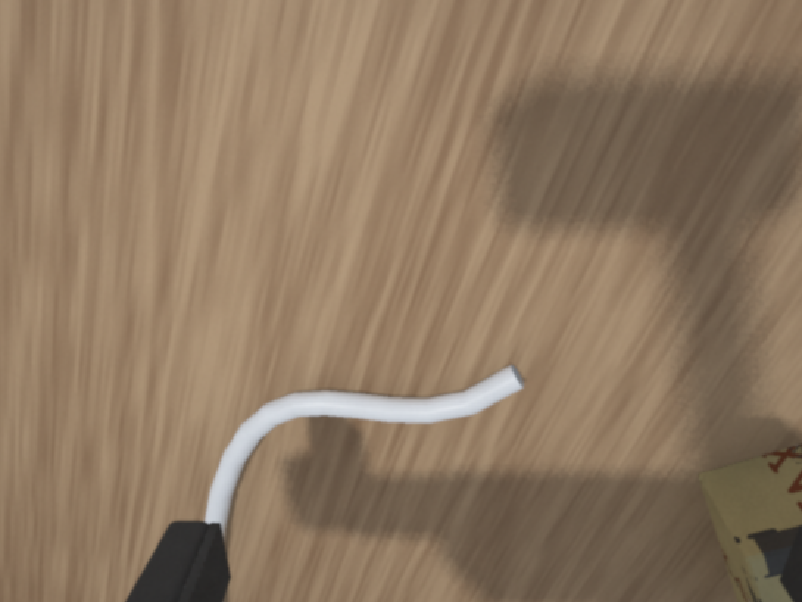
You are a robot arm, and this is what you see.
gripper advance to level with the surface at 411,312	5.3 centimetres
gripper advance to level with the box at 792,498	3.7 centimetres
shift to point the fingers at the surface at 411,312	1.8 centimetres to the left, 2.0 centimetres up
